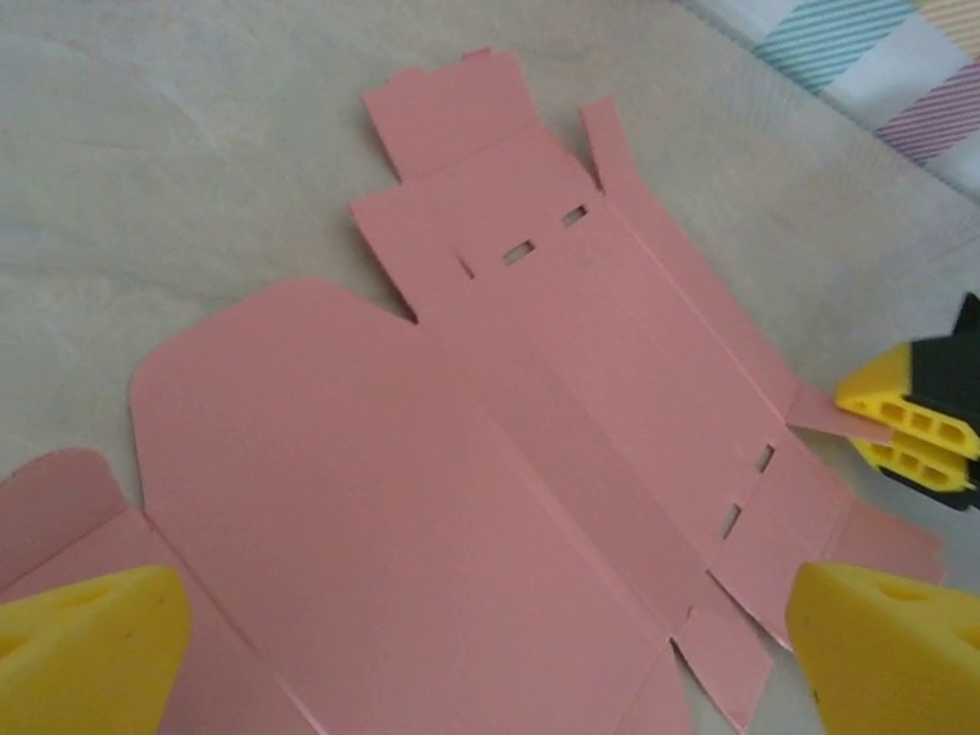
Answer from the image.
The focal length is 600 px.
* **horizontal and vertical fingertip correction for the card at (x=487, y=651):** 1 millimetre right; 84 millimetres down
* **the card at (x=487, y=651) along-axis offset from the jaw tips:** 58 millimetres
